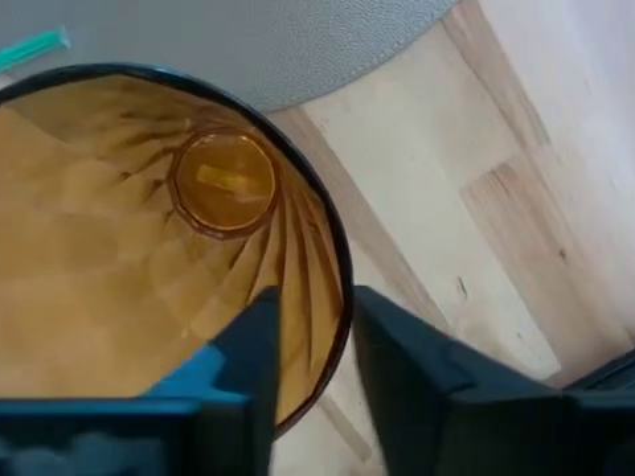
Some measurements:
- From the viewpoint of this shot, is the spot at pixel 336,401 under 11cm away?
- no
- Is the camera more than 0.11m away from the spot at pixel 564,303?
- yes
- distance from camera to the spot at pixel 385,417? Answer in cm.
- Its depth is about 8.5cm.
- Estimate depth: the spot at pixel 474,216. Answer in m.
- The depth is 0.247m.
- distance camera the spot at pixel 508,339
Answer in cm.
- About 27.0cm from the camera.
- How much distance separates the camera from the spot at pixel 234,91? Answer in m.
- It's 0.218m away.
